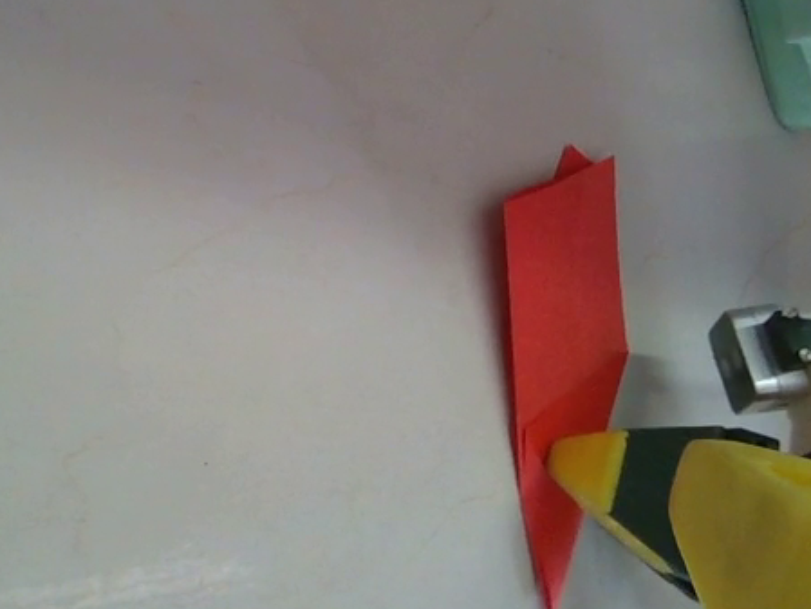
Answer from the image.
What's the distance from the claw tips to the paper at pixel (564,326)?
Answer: 26.5 centimetres
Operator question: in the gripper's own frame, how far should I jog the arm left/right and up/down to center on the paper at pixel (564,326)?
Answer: right 11.8 centimetres; down 11.7 centimetres
